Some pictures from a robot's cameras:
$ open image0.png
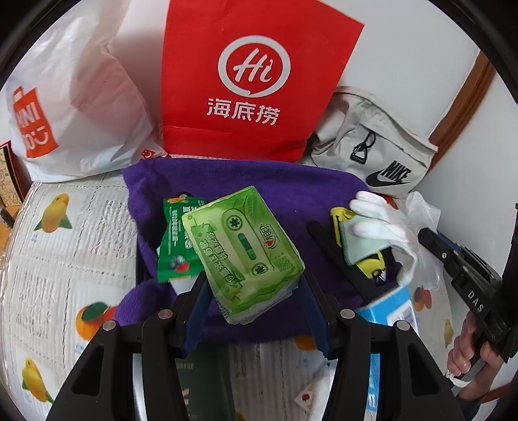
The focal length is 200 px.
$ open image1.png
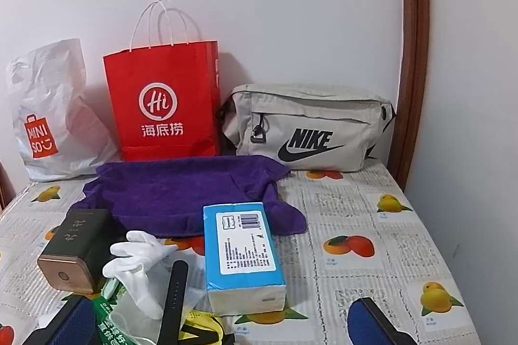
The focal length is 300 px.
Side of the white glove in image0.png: right.
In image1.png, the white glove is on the left.
